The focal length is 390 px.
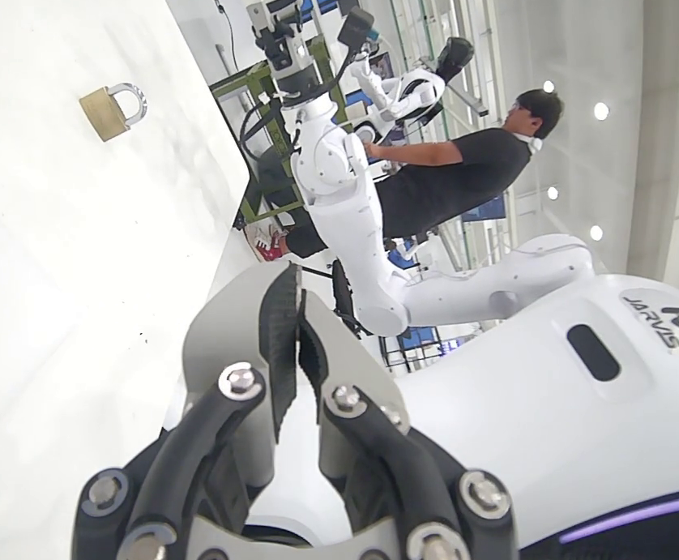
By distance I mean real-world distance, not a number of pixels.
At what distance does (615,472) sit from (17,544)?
1.389 feet

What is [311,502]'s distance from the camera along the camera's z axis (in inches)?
15.03

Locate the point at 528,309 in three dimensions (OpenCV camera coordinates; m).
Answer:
(0.219, 0.034, 0.464)

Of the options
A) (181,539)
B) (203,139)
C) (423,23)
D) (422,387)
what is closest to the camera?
(181,539)

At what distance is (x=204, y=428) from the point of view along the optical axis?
0.08m

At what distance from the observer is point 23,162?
11.09 inches

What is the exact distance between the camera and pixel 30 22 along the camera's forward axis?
32.3 cm

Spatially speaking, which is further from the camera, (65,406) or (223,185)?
(223,185)

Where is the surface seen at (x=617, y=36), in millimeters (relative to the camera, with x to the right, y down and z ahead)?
(2528, -2203, 3618)

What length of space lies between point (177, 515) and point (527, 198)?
6.27m

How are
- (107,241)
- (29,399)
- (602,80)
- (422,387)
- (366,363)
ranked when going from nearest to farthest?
1. (366,363)
2. (29,399)
3. (107,241)
4. (422,387)
5. (602,80)

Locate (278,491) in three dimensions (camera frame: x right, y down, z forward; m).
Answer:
(-0.064, 0.223, 0.392)

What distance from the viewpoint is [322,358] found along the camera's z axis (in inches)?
4.07

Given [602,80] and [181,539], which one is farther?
[602,80]

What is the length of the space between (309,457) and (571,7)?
5.17 meters

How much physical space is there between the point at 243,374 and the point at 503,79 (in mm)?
5964

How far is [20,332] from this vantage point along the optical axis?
240 millimetres

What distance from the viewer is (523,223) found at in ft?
18.76

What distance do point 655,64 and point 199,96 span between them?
14.187 feet

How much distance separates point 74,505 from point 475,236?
5.95 meters

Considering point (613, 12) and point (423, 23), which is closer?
point (613, 12)

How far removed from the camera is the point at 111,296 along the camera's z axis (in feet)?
1.11

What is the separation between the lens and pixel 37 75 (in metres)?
0.32
